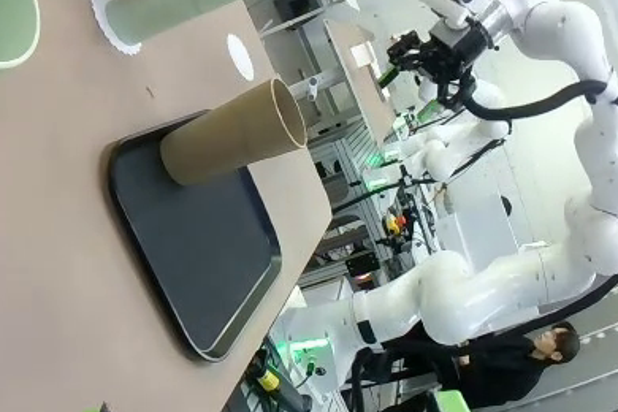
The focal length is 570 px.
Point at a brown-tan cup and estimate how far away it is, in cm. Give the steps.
Position in the image: (259, 124)
Endpoints: (161, 157), (299, 109)
Apparent size = √((299 - 161)² + (157 - 109)²) = 146 px
Physical size ≈ 16.9 cm
Distance = focal length × physical size / apparent size = 570 × 16.9 / 146 = 66.0 cm
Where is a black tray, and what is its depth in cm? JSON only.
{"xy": [206, 241], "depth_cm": 69.2}
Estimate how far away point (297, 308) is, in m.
1.209
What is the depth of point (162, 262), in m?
0.587
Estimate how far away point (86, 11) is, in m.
0.597
